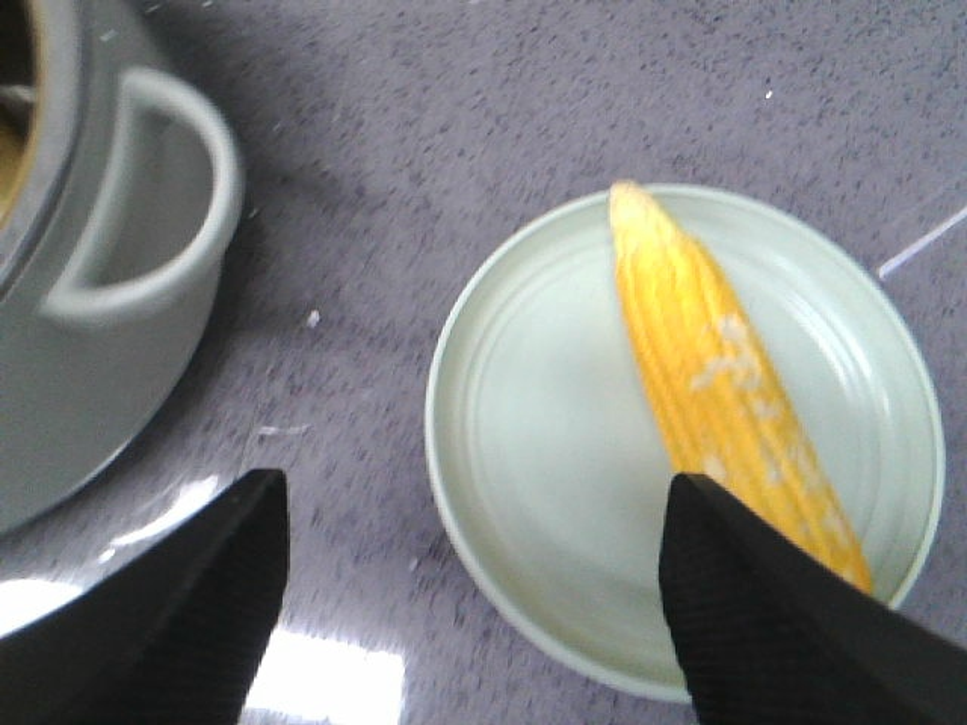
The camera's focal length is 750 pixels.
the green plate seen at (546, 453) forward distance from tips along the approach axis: 16 cm
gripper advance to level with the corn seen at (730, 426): 13 cm
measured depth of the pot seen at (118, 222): 20 cm
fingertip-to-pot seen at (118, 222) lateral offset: 10 cm left
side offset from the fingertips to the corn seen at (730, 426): 9 cm right
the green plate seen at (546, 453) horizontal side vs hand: right
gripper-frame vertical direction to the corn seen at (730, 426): down
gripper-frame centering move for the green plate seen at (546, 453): 3 cm right, 8 cm down
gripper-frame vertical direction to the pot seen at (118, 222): up
